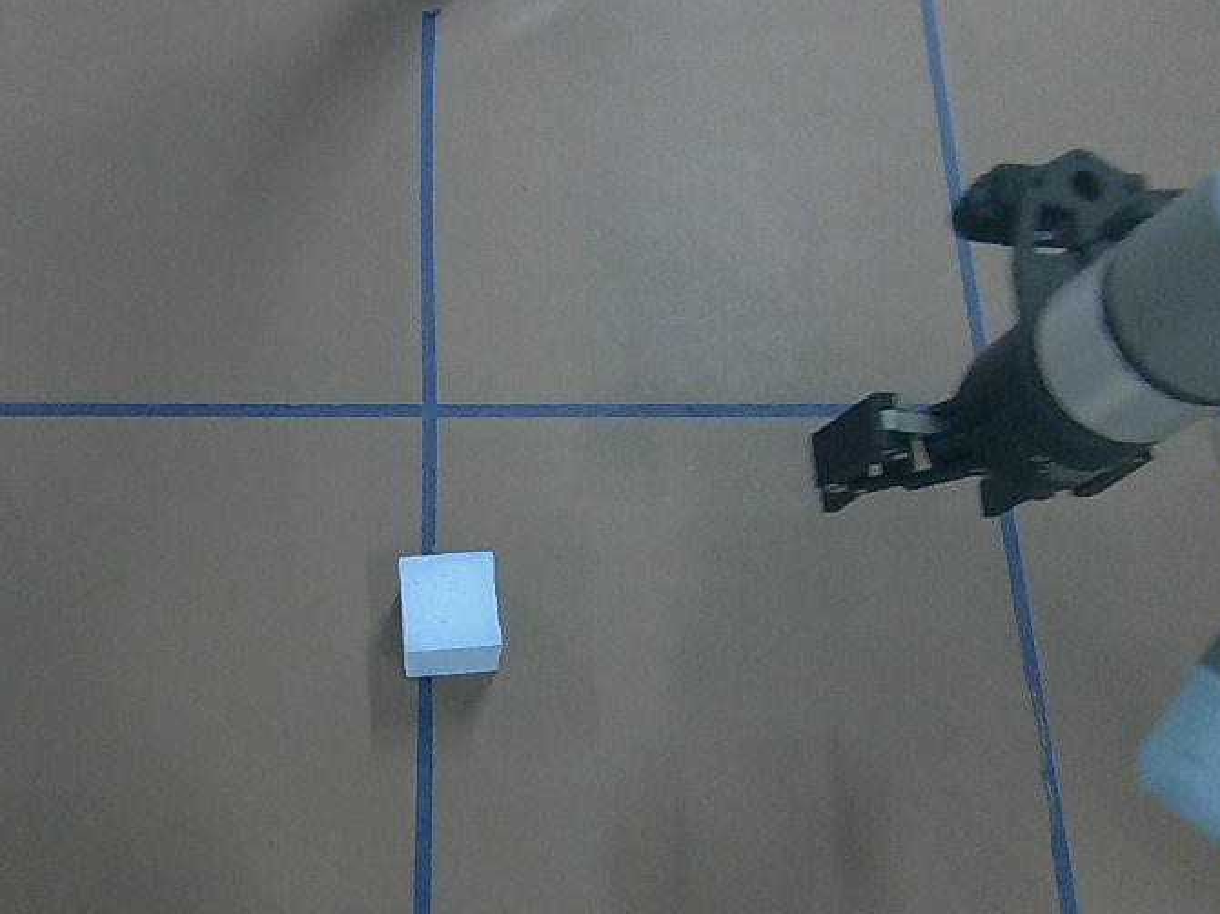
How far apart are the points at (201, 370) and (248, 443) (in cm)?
6.8
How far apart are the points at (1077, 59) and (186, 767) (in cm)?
88.0
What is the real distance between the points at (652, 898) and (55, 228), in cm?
64.1
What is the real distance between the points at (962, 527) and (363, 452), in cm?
41.4
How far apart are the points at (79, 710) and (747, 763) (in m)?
0.43
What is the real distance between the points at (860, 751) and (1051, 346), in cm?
37.8
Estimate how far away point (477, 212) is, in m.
0.96
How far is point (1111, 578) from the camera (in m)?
0.86
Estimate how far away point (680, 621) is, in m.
0.85
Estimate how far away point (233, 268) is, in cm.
93.7
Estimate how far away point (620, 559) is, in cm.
85.9
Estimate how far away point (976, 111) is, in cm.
99.1
